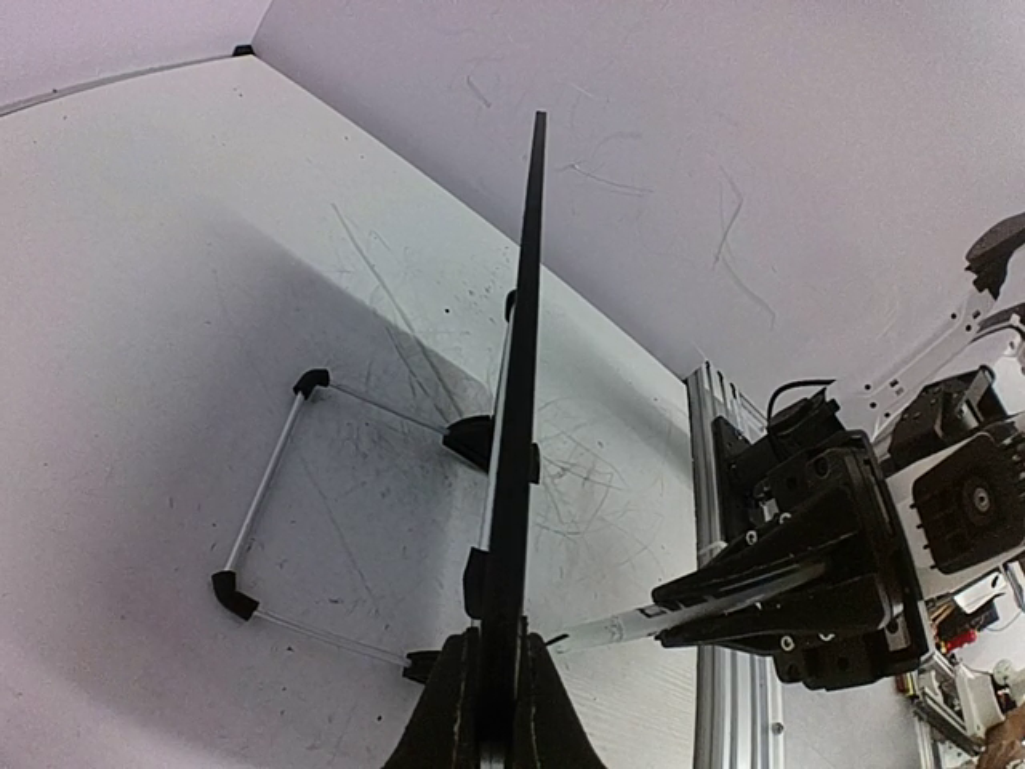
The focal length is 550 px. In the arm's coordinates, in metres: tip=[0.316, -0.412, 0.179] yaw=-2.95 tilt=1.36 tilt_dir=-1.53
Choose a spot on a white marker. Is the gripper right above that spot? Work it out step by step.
White marker: pixel (633, 627)
Going straight down, the gripper lands at: (276, 743)
Offset right in the image ≈ 0.067 m
Offset up in the image ≈ 0.029 m
Image right, in the arm's axes = (cos(yaw), sin(yaw)) = (cos(-2.95), sin(-2.95)) = (-0.982, -0.190)
Image up, in the arm's axes = (-sin(yaw), cos(yaw)) = (0.190, -0.982)
Move = offset right × image right + offset up × image up = 0.067 × (-0.982, -0.190) + 0.029 × (0.190, -0.982) = (-0.060, -0.041) m
Target = tip + move = (0.316, -0.412) + (-0.060, -0.041) = (0.256, -0.453) m
Length of the move = √((-0.060)² + (-0.041)²) = 0.073 m
Lined up (within 0.02 m)? 0.073 ≥ 0.02, so no
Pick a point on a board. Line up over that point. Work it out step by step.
Board: pixel (522, 321)
Going straight down, the gripper lands at: (276, 743)
Offset right in the image ≈ -0.011 m, after correcting for the viewing angle (in raw pixels, the point is right of the landing spot)
Offset up in the image ≈ 0.067 m
Image right, in the arm's axes = (cos(yaw), sin(yaw)) = (cos(-2.95), sin(-2.95)) = (-0.982, -0.190)
Image up, in the arm's axes = (-sin(yaw), cos(yaw)) = (0.190, -0.982)
Move = offset right × image right + offset up × image up = -0.011 × (-0.982, -0.190) + 0.067 × (0.190, -0.982) = (0.024, -0.064) m
Target = tip + move = (0.316, -0.412) + (0.024, -0.064) = (0.340, -0.476) m
Length of the move = √(0.024² + (-0.064)²) = 0.068 m
Lined up before the move (within 0.02 m)? 0.068 ≥ 0.02, so no
